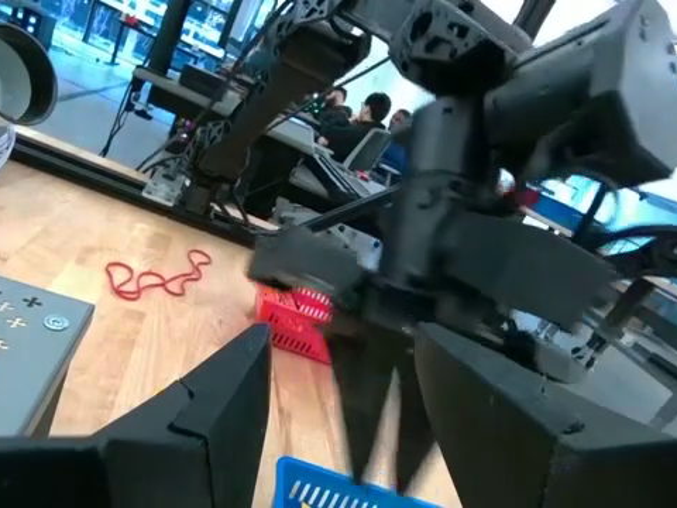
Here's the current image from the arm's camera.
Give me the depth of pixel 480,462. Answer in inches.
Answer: 3.1 in
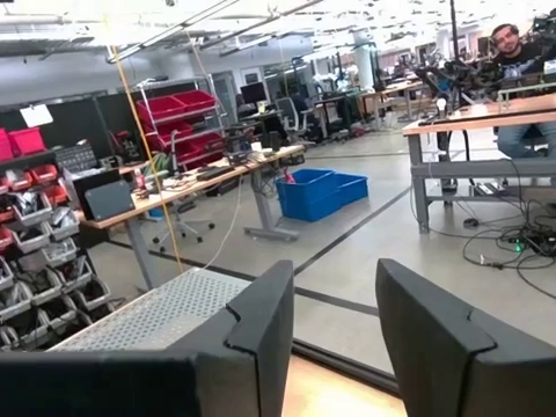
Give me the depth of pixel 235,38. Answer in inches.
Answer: 207.1 in
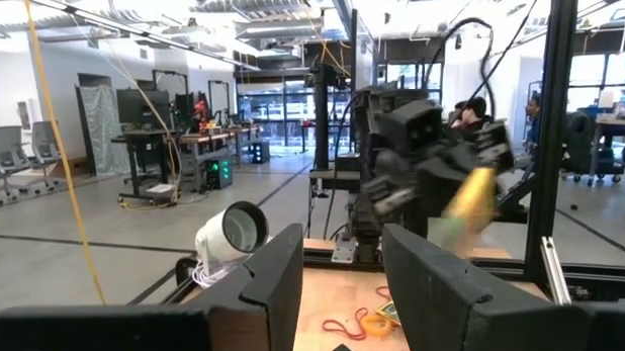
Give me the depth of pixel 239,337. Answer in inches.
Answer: 1.7 in
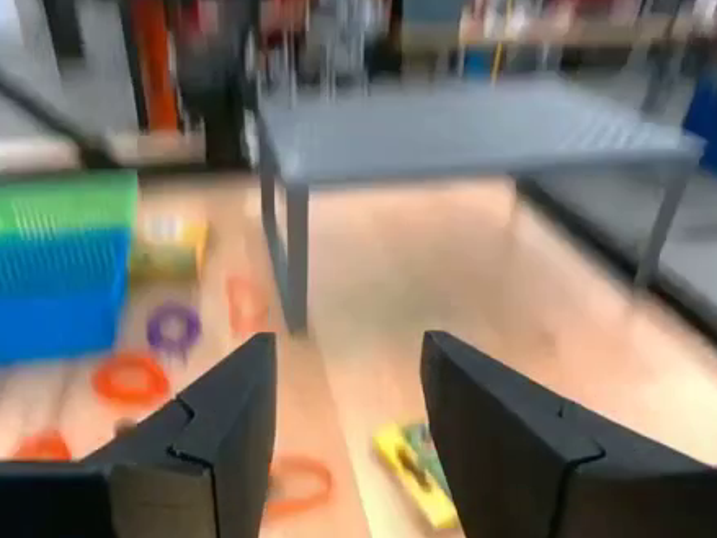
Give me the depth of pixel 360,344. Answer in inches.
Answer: 16.5 in
